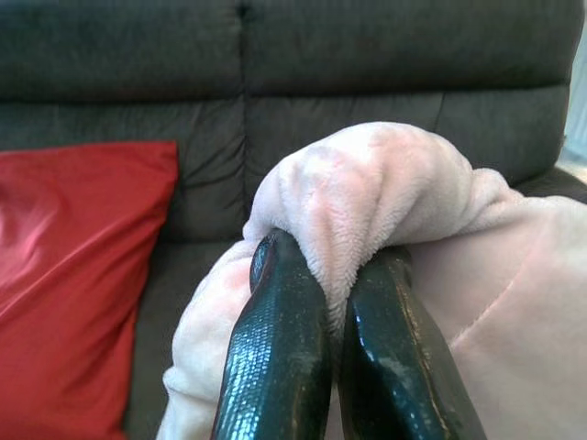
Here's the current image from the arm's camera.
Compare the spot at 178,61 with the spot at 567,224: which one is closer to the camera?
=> Of the spot at 178,61 and the spot at 567,224, nearest the camera position is the spot at 567,224.
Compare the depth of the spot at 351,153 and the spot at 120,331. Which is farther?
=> Comparing the spot at 351,153 with the spot at 120,331, the object at greater depth is the spot at 120,331.
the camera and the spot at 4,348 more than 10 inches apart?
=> Yes.
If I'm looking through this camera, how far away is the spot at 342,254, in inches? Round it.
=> The distance from the camera to the spot at 342,254 is 3 inches.
